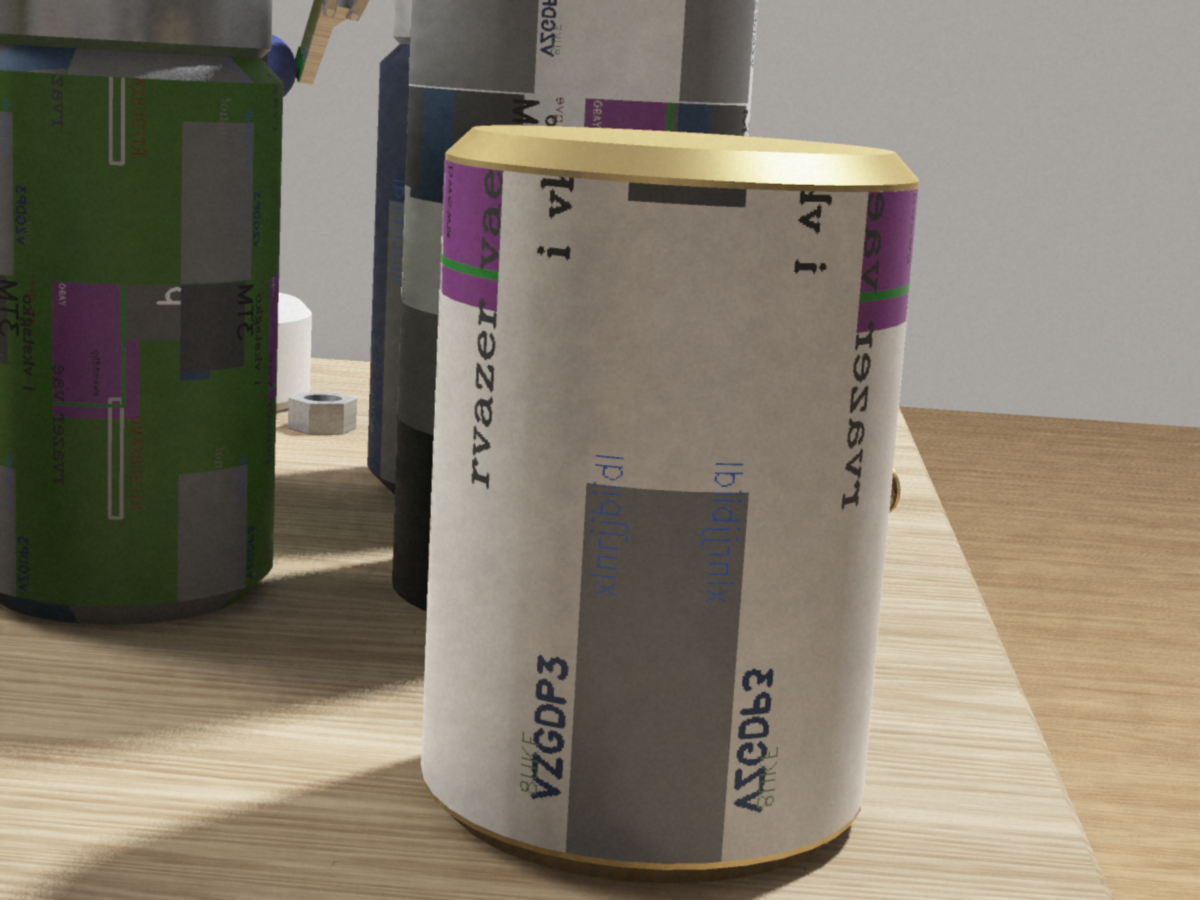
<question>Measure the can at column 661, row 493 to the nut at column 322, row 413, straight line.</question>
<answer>341 mm.</answer>
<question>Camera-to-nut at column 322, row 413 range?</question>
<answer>590 mm.</answer>
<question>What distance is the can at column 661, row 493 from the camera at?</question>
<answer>263 mm.</answer>
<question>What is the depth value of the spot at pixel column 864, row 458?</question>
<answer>277 mm.</answer>
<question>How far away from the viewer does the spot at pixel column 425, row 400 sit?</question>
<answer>403 mm.</answer>
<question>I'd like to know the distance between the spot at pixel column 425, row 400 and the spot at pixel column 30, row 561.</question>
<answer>89 mm.</answer>
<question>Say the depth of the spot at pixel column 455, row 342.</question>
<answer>280 mm.</answer>
